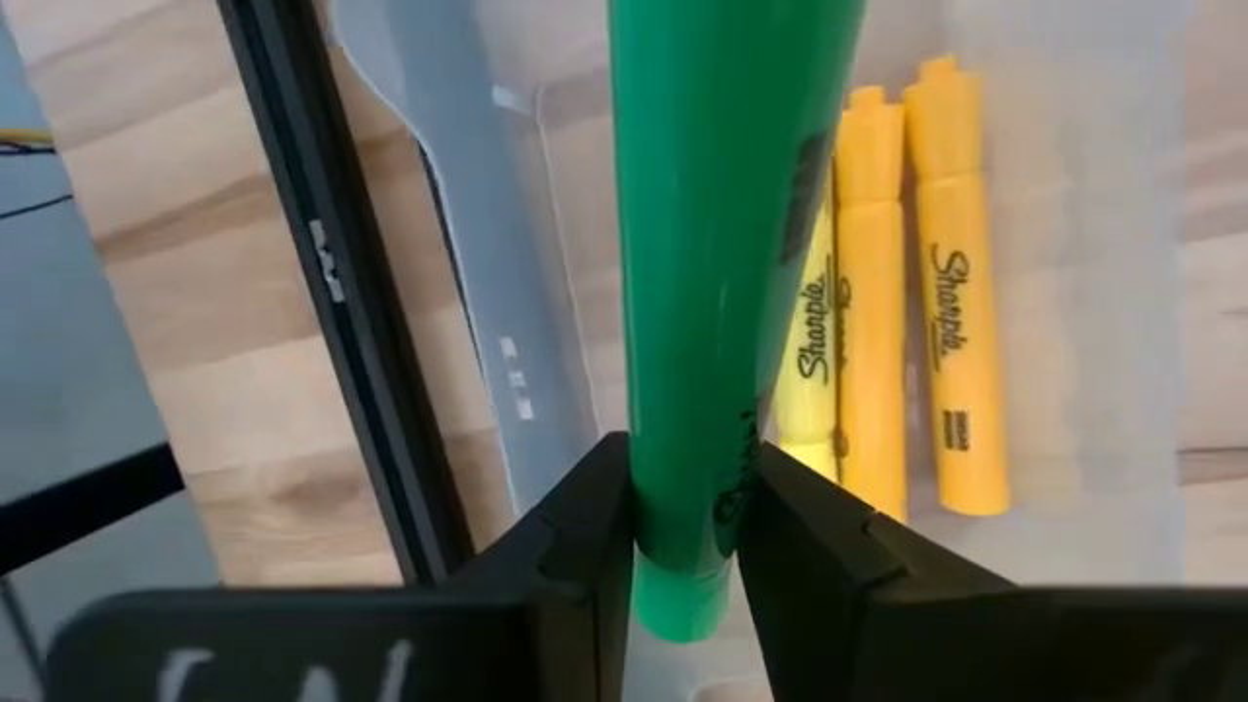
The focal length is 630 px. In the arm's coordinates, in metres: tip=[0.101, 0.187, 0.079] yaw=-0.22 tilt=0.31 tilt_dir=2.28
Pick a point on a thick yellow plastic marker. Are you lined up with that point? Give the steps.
Thick yellow plastic marker: at (808, 367)
Where the gripper would land: (687, 466)
Gap right in the image ~ 0.021 m
Gap up in the image ~ 0.005 m
Image right, in the arm's axes = (cos(yaw), sin(yaw)) = (cos(-0.22), sin(-0.22)) = (0.976, -0.218)
Image up, in the arm's axes = (-sin(yaw), cos(yaw)) = (0.218, 0.976)
Move = gap right * image right + gap up * image up = 0.021 * (0.976, -0.218) + 0.005 * (0.218, 0.976) = (0.022, 0.000) m
Target = tip + move = (0.101, 0.187) + (0.022, 0.000) = (0.123, 0.187) m
Length of the move = sqrt(0.022**2 + 0.000**2) = 0.022 m
Lined up (within 0.02 m)? 0.022 >= 0.02, so no
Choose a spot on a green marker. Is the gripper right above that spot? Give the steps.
Green marker: at (730, 67)
Where the gripper would land: (687, 466)
Gap right in the image ~ 0.012 m
Gap up in the image ~ 0.050 m
Image right, in the arm's axes = (cos(yaw), sin(yaw)) = (cos(-0.22), sin(-0.22)) = (0.976, -0.218)
Image up, in the arm's axes = (-sin(yaw), cos(yaw)) = (0.218, 0.976)
Move = gap right * image right + gap up * image up = 0.012 * (0.976, -0.218) + 0.050 * (0.218, 0.976) = (0.023, 0.046) m
Target = tip + move = (0.101, 0.187) + (0.023, 0.046) = (0.124, 0.233) m
Length of the move = sqrt(0.023**2 + 0.046**2) = 0.051 m
Lined up (within 0.02 m)? 0.051 >= 0.02, so no
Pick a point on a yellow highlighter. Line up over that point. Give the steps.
Yellow highlighter: at (942, 98)
Where the gripper would land: (687, 466)
Gap right in the image ~ 0.051 m
Gap up in the image ~ 0.073 m
Image right, in the arm's axes = (cos(yaw), sin(yaw)) = (cos(-0.22), sin(-0.22)) = (0.976, -0.218)
Image up, in the arm's axes = (-sin(yaw), cos(yaw)) = (0.218, 0.976)
Move = gap right * image right + gap up * image up = 0.051 * (0.976, -0.218) + 0.073 * (0.218, 0.976) = (0.066, 0.060) m
Target = tip + move = (0.101, 0.187) + (0.066, 0.060) = (0.167, 0.247) m
Length of the move = sqrt(0.066**2 + 0.060**2) = 0.089 m
Lined up to begin with (within 0.02 m)? 0.089 >= 0.02, so no
